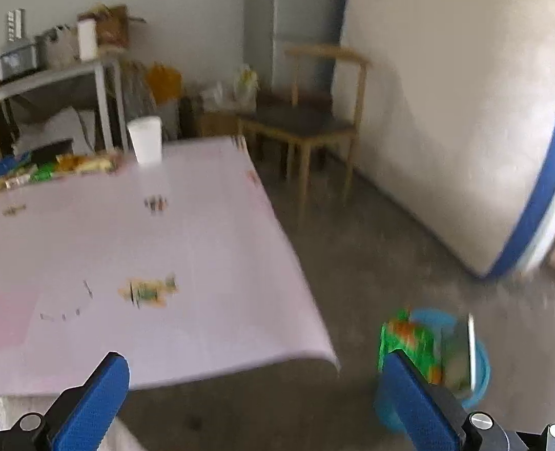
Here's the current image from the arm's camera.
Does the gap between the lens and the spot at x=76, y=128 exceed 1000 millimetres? Yes
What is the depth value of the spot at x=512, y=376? Approximately 682 millimetres
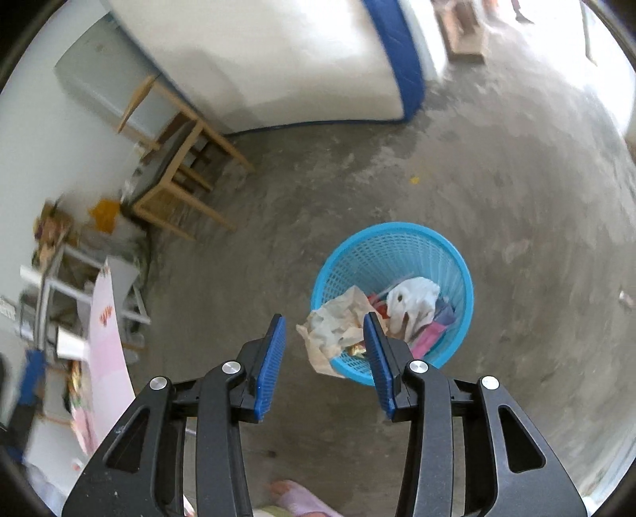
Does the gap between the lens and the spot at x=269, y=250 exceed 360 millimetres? Yes
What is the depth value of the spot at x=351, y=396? Approximately 502 millimetres
